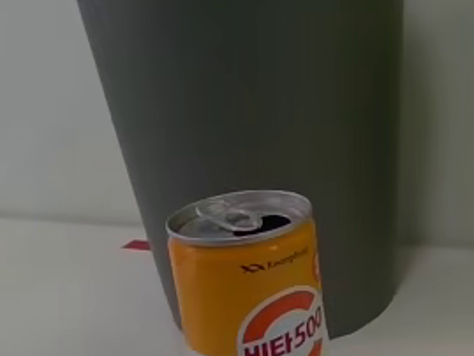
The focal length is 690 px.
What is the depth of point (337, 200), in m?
0.398
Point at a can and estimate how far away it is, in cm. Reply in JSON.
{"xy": [247, 286], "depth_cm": 22.7}
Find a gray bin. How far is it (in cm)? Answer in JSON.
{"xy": [289, 64], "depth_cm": 35.4}
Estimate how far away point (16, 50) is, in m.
0.649
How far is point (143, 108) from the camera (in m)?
0.376
